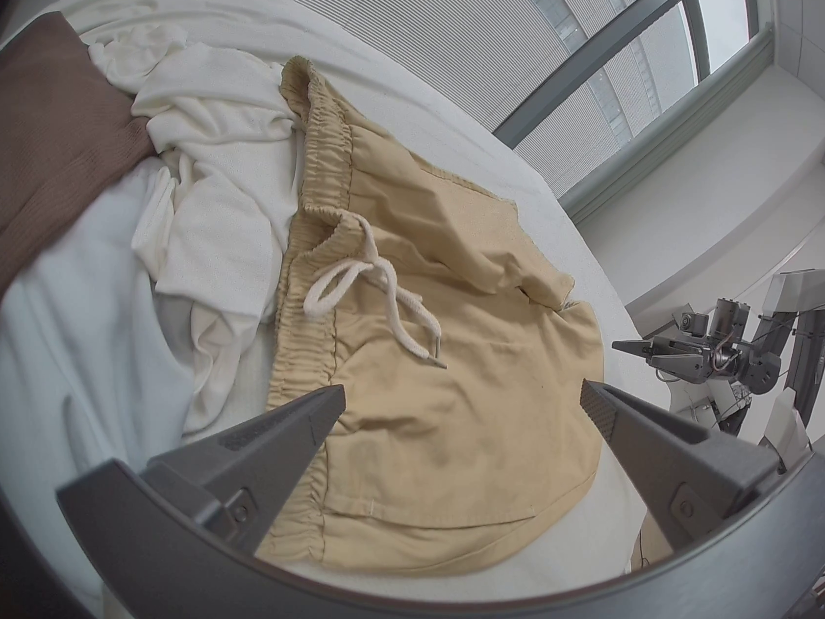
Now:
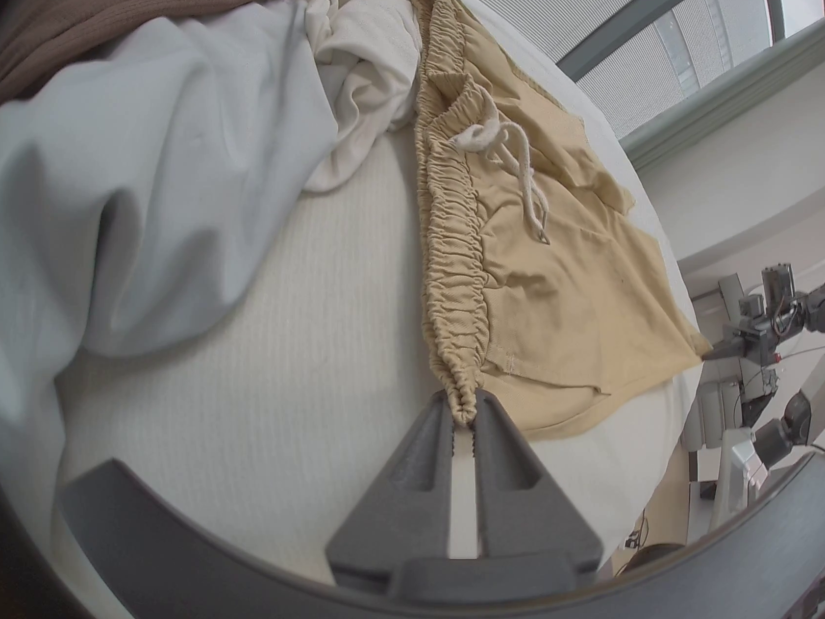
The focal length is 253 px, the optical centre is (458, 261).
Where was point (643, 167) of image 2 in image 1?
[583, 220]
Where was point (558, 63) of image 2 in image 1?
[495, 131]
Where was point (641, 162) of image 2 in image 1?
[581, 215]
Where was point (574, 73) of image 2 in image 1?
[512, 138]
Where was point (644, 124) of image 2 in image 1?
[581, 180]
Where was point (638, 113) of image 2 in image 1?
[575, 170]
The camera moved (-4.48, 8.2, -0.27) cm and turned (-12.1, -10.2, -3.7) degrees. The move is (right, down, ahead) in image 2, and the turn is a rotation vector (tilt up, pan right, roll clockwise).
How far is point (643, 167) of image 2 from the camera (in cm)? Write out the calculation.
Same point in image 1: (583, 220)
Lens distortion: too large to triangulate
Depth ≈ 155.0 cm
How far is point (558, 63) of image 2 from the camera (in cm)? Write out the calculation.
Same point in image 1: (495, 131)
Lens distortion: too large to triangulate
Depth ≈ 111.9 cm
